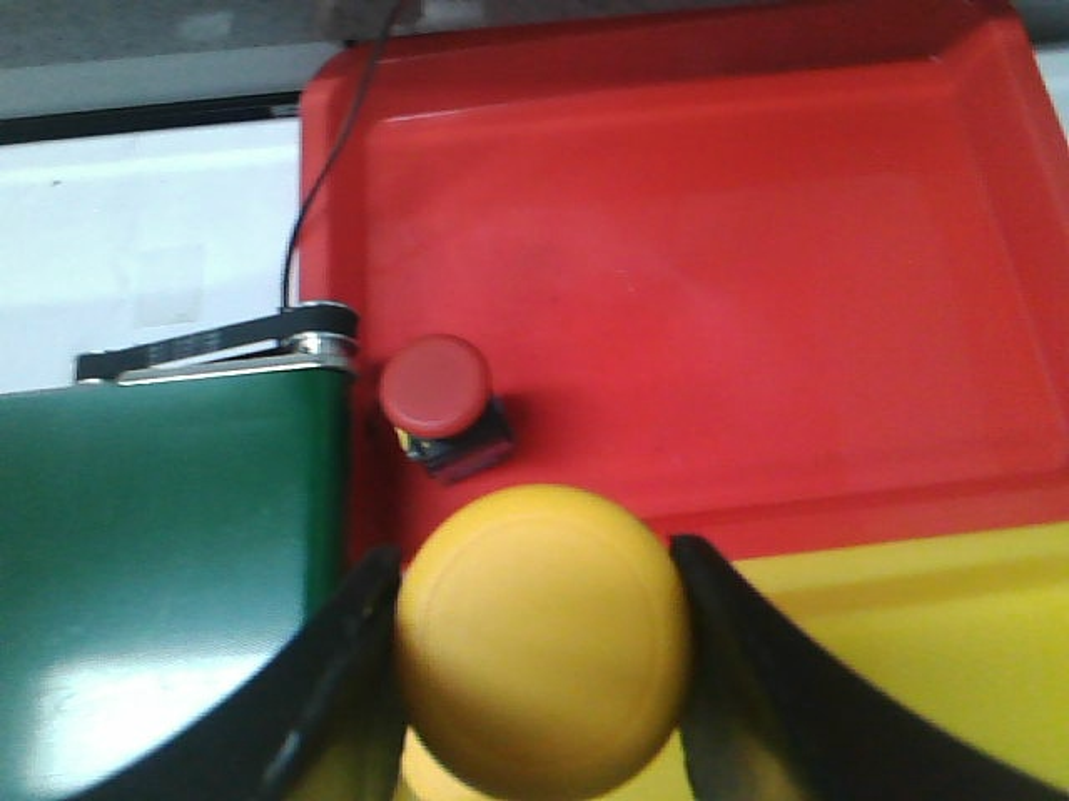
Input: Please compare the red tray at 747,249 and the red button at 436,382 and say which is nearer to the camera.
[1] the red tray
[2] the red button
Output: 2
